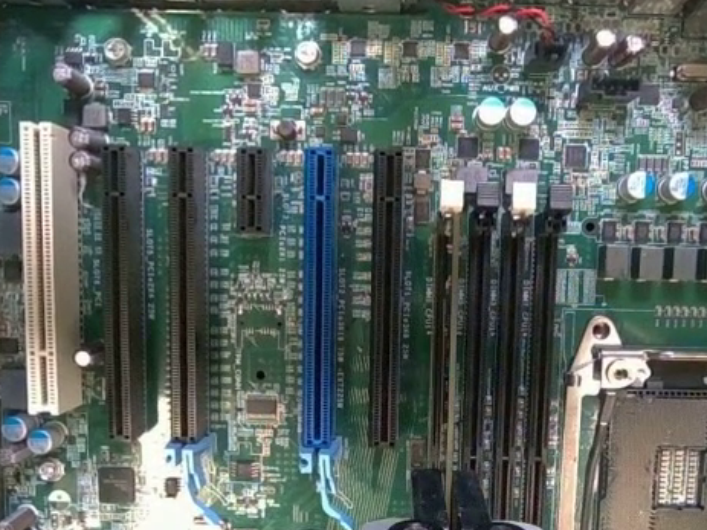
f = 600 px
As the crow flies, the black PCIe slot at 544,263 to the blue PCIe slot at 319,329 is 2.8 inches.
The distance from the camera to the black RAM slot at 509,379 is 7.4 inches.
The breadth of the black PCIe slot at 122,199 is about 0.5 inches.
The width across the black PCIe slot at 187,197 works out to 0.4 inches.
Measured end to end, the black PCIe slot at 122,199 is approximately 3.4 inches.
